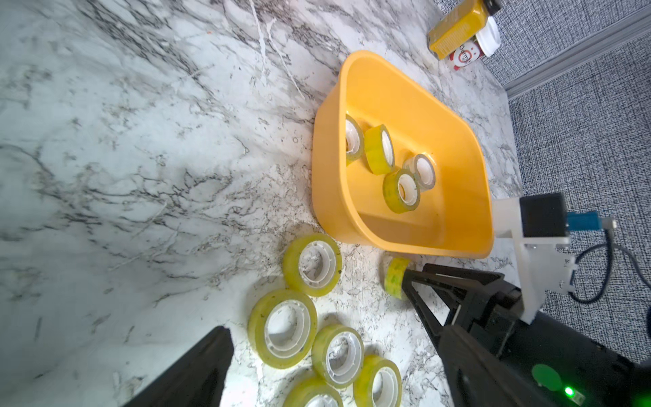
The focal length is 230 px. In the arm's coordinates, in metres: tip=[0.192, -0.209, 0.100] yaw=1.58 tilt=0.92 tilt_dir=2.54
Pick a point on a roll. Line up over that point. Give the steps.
Roll: at (283, 314)
Where the gripper would land: (267, 310)
Error right in the picture ≈ 0.020 m
Error up in the picture ≈ -0.007 m
Picture right, in the arm's axes = (cos(yaw), sin(yaw)) = (cos(1.58), sin(1.58)) = (-0.009, 1.000)
Picture up, in the arm's axes = (-sin(yaw), cos(yaw)) = (-1.000, -0.009)
Move = error right · picture right + error up · picture up = 0.020 · (-0.009, 1.000) + (-0.007) · (-1.000, -0.009) = (0.007, 0.020) m
New position = tip + move = (0.192, -0.209) + (0.007, 0.020) = (0.199, -0.189) m
Length of the move = √(0.007² + 0.020²) = 0.021 m
Lined up already (within 0.02 m)? 0.021 ≥ 0.02, so no
